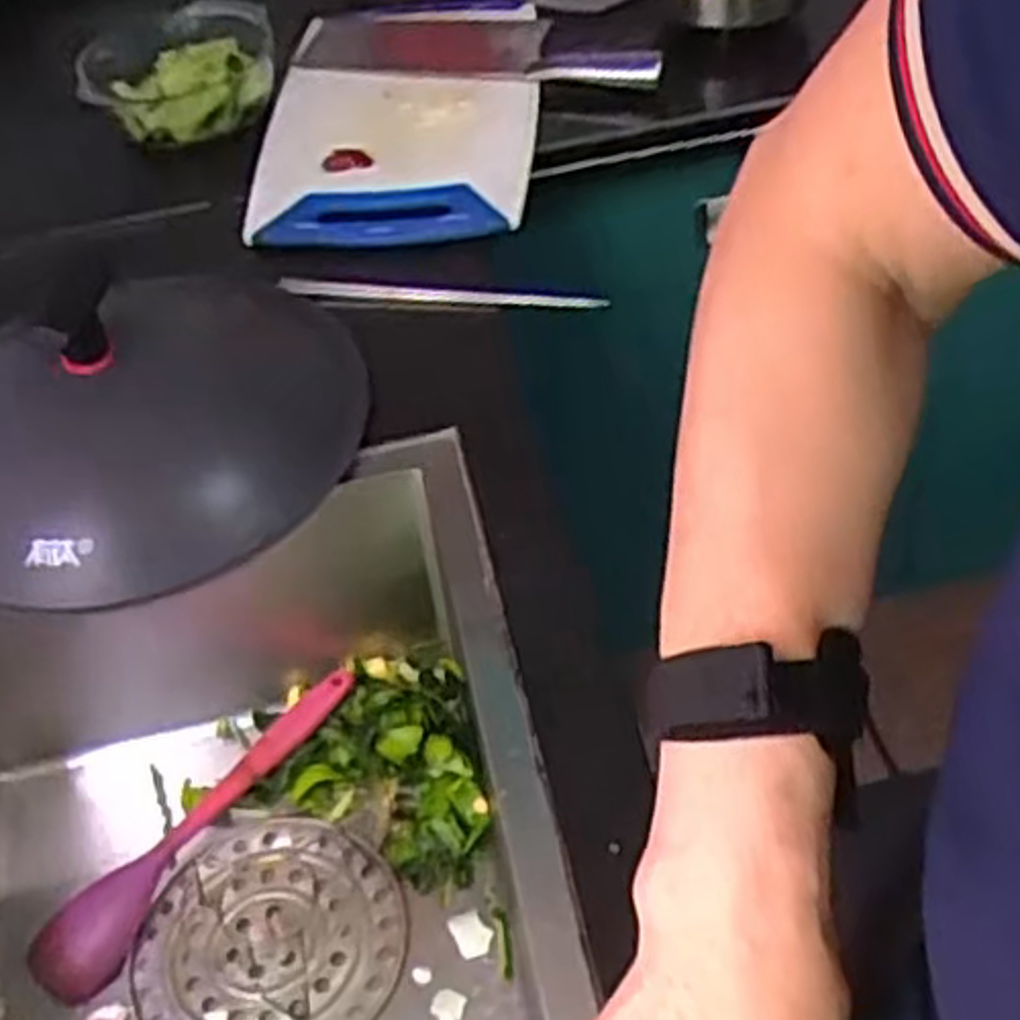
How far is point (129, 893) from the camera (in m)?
0.734
